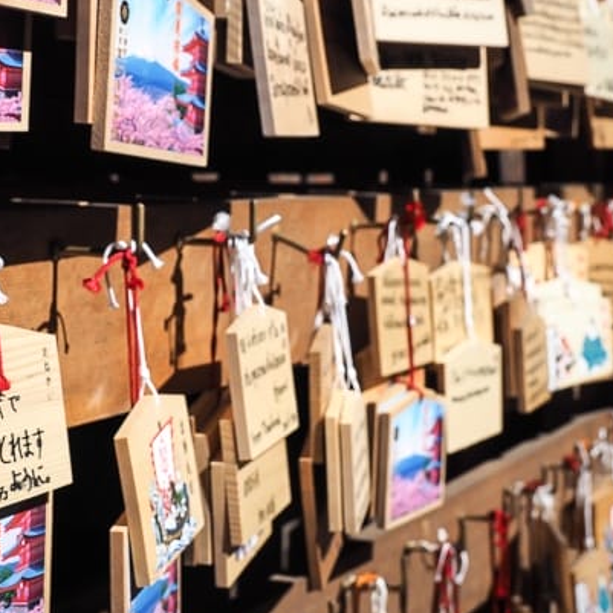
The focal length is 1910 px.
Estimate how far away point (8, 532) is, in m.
0.93
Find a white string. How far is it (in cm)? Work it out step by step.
Location: (338, 309)
Edges: (332, 234), (349, 390)
Apparent size = sqrt((349 - 332)^2 + (390 - 234)^2) = 157 px
True size: about 10.5 cm
Distance from the camera = focal length * true size / apparent size = 1910 * 10.5 / 157 = 127.7 cm
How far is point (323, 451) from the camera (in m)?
1.25
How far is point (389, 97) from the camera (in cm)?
128.0
